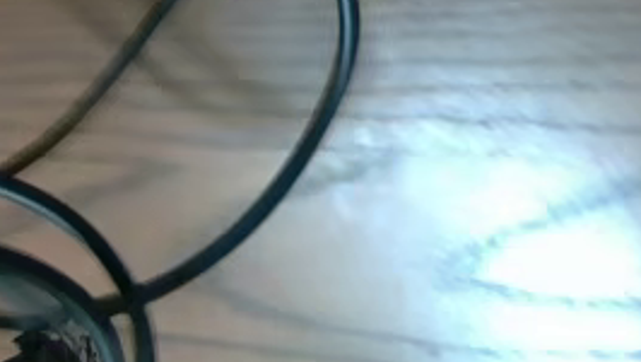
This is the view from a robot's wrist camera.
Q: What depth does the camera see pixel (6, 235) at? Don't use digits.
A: Thirty-two centimetres
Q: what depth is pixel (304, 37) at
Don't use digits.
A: Twenty-five centimetres
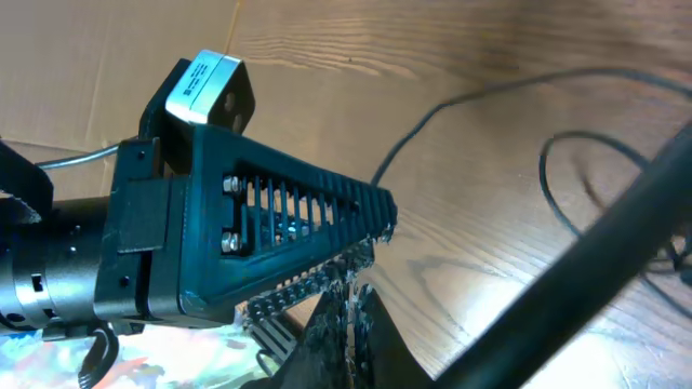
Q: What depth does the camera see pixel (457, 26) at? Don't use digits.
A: Forty centimetres
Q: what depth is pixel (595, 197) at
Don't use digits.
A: Thirty centimetres
